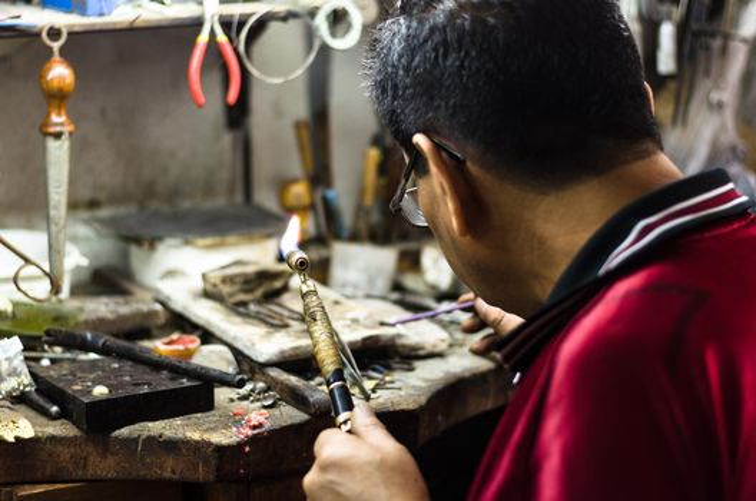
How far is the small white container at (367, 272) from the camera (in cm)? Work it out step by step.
Edges: (328, 270), (396, 269)
True size across the view: about 23.3 cm
Size in the image = sqrt((396 - 328)^2 + (270 - 269)^2) = 68 px
Focal length: about 1110 px
Distance = focal length * true size / size in the image = 1110 * 23.3 / 68 = 380.3 cm
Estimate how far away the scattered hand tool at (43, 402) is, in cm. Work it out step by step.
Edges: (22, 392), (60, 417)
True size across the view: about 9.7 cm
Size in the image = sqrt((60 - 22)^2 + (417 - 392)^2) = 45 px
Distance = focal length * true size / size in the image = 1110 * 9.7 / 45 = 239.3 cm
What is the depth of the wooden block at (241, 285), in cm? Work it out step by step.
Edges: (201, 280), (290, 280)
True size across the view: about 23.5 cm
Size in the image = 290 - 201 = 89 px
Distance = focal length * true size / size in the image = 1110 * 23.5 / 89 = 293.1 cm
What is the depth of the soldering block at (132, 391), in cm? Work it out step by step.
Edges: (46, 398), (213, 386)
True size across the view: about 35.3 cm
Size in the image = sqrt((213 - 46)^2 + (398 - 386)^2) = 167 px
Distance = focal length * true size / size in the image = 1110 * 35.3 / 167 = 234.6 cm
